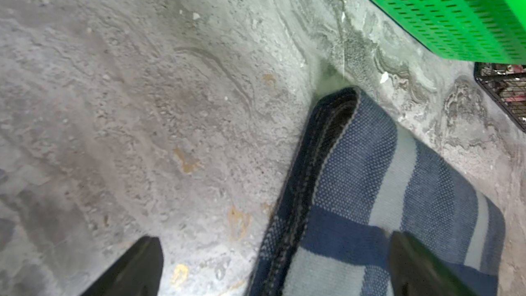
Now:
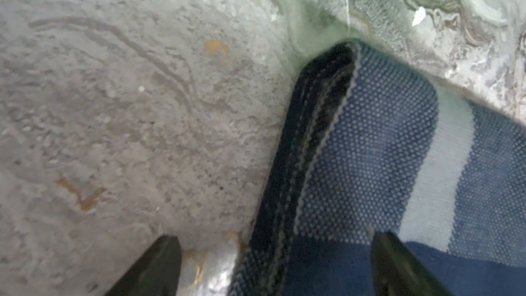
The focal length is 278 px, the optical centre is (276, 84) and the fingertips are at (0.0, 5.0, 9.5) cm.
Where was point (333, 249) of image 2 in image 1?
[333, 218]
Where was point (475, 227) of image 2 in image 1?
[414, 224]
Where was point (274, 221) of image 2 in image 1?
[294, 199]
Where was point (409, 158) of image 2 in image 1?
[379, 166]
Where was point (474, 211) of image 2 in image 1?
[414, 213]
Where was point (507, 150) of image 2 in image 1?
[435, 173]
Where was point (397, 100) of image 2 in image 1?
[376, 126]
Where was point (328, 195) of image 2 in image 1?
[332, 181]
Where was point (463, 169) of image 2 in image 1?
[409, 180]
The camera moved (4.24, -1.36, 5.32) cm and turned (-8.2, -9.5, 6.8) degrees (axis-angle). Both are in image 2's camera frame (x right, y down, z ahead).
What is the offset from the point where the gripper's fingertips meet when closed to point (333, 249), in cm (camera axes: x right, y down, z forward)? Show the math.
Match in image 1: (333, 218)
Lens distortion: small
With the camera's turn undone = (333, 218) rotated by (8.2, 9.5, -6.8) degrees = (392, 167)
Disparity in y = 167 − 249 = -82 px
Pixels from centre = 167 − 84 = 83 px
Depth = (focal length × move down − pixels from centre × move ahead) / disparity = (278 × (-1.36) − 83 × 5.32) / (-82) = (-378.08 − 441.56) / (-82) = -819.64 / (-82) = 10.0 cm
Right of the camera ≈ 2.1 cm
Down from the camera ≈ 5.6 cm
Offset = (right, down, depth) − fingertips = (2.1, 5.6, 10.0) − (0.0, 5.0, 9.5) = (2.1, 0.6, 0.5) cm
Would the fingertips close on that exact spot? maybe
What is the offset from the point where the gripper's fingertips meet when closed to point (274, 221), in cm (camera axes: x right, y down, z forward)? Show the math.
Match in image 1: (294, 199)
Lens distortion: small
With the camera's turn undone = (294, 199) rotated by (8.2, 9.5, -6.8) degrees = (350, 152)
Disparity in x = 350 − 274 = 76 px
Pixels from centre = 350 − 276 = 74 px
Depth = (focal length × move right − pixels from centre × move ahead) / disparity = (278 × 4.24 − 74 × 5.32) / 76 = (1178.72 − 393.68) / 76 = 785.04 / 76 = 10.3 cm
Right of the camera ≈ -0.1 cm
Down from the camera ≈ 4.8 cm
Offset = (right, down, depth) − fingertips = (-0.1, 4.8, 10.3) − (0.0, 5.0, 9.5) = (-0.1, -0.2, 0.8) cm
Would the fingertips close on that exact spot? maybe
